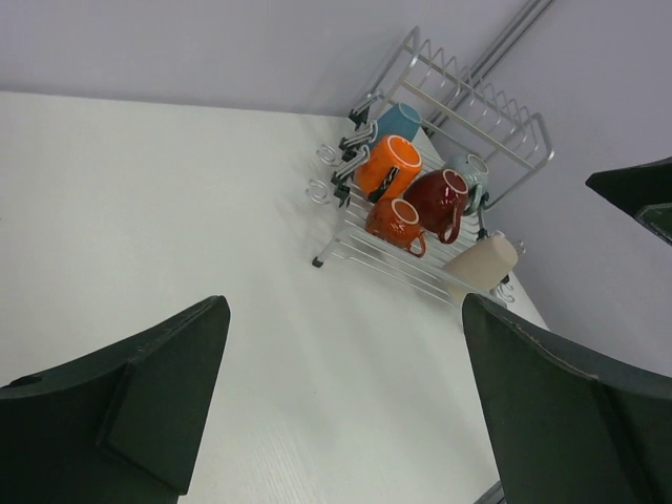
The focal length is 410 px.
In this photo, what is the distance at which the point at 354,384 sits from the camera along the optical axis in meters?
0.545

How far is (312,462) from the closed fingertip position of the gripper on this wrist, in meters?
0.388

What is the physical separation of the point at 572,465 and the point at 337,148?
0.762 meters

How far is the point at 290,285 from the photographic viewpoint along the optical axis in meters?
0.578

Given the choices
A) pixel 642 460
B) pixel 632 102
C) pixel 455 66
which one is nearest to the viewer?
pixel 642 460

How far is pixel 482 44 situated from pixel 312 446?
33.22 inches

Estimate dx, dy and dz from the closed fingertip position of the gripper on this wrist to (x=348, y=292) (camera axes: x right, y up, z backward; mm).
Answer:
(9, -41, -473)

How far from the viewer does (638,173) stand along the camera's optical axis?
0.370 meters

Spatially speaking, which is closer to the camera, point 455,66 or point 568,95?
point 568,95

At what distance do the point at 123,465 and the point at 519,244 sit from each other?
751 mm

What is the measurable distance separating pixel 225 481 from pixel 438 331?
1.293 feet

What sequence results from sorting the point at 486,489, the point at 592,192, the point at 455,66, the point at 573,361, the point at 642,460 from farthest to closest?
the point at 455,66 → the point at 592,192 → the point at 486,489 → the point at 573,361 → the point at 642,460

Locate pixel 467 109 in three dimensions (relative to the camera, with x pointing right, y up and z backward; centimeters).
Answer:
(29.9, 33.9, -96.8)

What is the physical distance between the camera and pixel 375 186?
0.677 metres

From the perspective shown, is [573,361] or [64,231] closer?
[573,361]

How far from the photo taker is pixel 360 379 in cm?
55.4

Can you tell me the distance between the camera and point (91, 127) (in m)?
0.552

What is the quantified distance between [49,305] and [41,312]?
0.010 m

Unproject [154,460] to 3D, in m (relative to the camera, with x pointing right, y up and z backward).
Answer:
(-0.043, -0.048, -0.094)

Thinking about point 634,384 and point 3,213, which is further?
point 3,213

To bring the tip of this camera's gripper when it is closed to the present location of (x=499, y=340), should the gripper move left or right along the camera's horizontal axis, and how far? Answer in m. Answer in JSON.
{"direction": "right", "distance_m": 0.043}

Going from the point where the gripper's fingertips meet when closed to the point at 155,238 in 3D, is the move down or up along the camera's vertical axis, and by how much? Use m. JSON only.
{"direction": "up", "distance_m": 0.037}

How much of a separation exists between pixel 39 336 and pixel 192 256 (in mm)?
183

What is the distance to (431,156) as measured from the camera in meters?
0.954

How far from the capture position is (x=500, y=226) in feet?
3.093

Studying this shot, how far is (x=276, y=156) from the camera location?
0.702m

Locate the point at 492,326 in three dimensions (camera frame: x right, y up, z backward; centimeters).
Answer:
(4.4, -2.1, -11.8)
